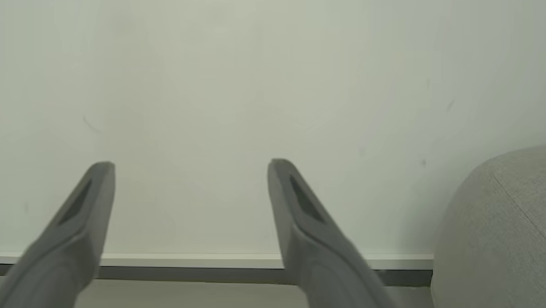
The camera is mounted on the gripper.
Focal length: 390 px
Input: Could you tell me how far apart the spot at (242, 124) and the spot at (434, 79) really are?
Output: About 11.1 in.
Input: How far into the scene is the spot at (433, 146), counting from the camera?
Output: It's 25.0 in away.
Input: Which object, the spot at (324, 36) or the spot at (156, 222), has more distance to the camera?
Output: The spot at (156, 222) is further.
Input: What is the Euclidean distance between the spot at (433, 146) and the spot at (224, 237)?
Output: They're about 15.2 in apart.
